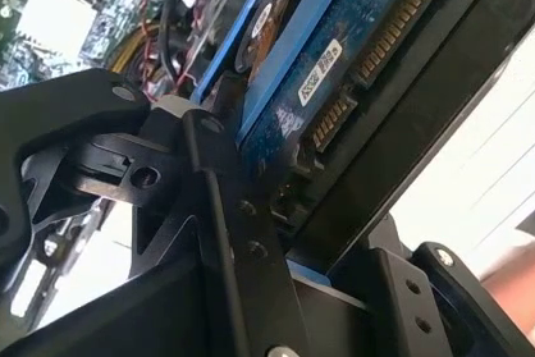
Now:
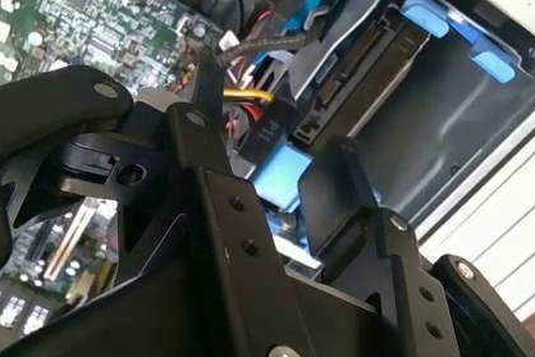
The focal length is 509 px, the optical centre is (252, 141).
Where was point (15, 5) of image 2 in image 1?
out of view
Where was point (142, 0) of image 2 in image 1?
out of view
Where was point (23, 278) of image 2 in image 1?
hidden
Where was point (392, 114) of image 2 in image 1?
hidden
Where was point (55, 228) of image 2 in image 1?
hidden
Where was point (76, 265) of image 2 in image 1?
hidden
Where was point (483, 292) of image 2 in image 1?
on the gripper
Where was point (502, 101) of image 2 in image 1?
out of view
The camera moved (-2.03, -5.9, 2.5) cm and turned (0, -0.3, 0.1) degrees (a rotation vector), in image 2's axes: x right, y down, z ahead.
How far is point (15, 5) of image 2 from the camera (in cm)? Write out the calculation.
In image 1: out of view, so can't triangulate
Depth by eye ~ 30.8 cm
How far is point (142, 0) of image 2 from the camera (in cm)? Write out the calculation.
In image 1: out of view, so can't triangulate
Depth by eye ~ 30.6 cm
